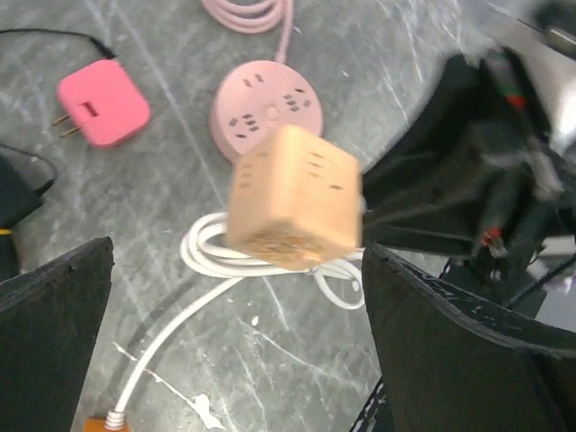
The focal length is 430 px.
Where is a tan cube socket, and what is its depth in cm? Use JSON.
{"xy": [293, 220], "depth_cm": 19.8}
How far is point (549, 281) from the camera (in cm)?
48.0
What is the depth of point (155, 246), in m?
0.355
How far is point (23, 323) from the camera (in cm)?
9.2
